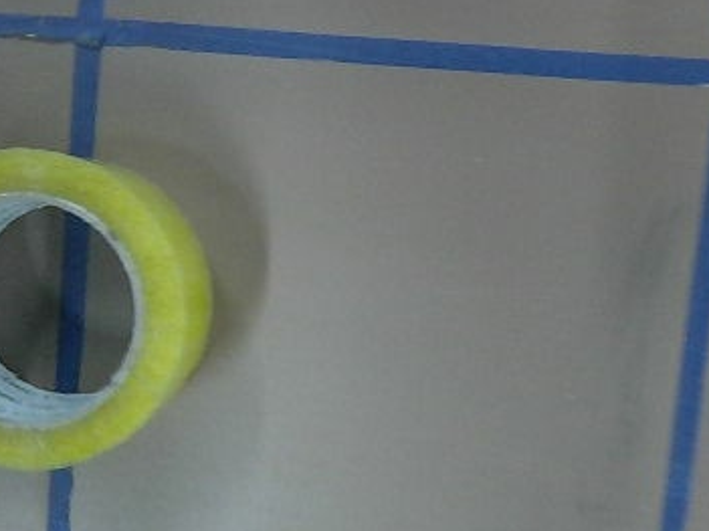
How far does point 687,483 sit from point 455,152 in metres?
0.156

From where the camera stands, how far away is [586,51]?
35.3 cm

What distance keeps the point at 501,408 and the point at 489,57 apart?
0.437 feet

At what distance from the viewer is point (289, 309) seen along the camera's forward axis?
0.363 m

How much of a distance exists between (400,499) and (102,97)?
19.4cm

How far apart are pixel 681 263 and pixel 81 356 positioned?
23.4 cm

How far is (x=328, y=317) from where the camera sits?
0.362 meters

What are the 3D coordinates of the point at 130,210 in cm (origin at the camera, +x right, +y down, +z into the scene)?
(-7.5, -1.8, 31.5)

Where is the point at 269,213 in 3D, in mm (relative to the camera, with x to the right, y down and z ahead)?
(-33, -20, 361)

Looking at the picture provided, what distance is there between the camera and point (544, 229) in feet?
1.171

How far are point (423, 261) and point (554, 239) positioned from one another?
50mm

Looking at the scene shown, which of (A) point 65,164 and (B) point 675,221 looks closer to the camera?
(A) point 65,164

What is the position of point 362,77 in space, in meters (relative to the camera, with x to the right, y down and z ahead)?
(0.003, -0.070, 0.357)

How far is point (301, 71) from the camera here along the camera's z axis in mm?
358

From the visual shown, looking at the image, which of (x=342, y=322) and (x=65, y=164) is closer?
(x=65, y=164)

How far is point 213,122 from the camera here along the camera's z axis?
360 millimetres

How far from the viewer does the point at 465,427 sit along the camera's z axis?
362 mm

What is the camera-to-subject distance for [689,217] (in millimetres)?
354

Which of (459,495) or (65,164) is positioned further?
(459,495)

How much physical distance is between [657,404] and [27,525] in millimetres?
254

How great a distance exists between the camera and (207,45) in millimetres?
359
